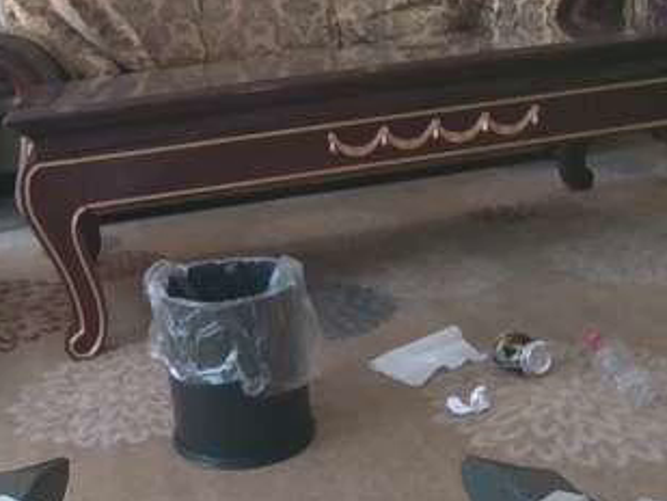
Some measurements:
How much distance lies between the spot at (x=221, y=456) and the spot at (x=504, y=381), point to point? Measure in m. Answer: 0.51 m
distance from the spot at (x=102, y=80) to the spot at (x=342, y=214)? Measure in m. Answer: 0.90 m
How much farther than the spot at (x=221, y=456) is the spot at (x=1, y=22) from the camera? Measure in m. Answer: 1.87 m
